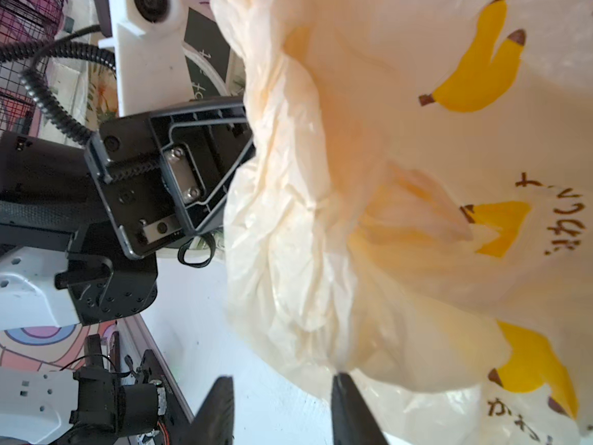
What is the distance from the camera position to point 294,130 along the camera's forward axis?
3.50 inches

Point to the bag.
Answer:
[448,156]

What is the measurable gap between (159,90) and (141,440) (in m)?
0.55

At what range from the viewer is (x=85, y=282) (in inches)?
10.13

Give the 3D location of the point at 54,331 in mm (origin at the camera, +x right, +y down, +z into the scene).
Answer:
(-499, 208, 703)

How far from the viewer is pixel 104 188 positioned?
0.574 feet

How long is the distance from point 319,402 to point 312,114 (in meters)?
0.30

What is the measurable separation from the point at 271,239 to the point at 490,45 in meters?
0.10

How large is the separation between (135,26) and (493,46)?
0.17 m

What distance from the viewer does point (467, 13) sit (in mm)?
117

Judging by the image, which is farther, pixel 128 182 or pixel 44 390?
pixel 44 390

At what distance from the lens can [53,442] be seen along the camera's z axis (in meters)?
0.41

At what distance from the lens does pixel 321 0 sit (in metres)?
0.11

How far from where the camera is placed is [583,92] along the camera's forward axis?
120 mm

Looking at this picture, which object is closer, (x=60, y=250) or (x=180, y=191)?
(x=180, y=191)

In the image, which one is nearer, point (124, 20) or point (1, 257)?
point (124, 20)

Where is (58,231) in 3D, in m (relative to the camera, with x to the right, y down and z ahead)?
(-0.161, 0.005, 0.226)

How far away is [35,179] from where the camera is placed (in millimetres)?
208
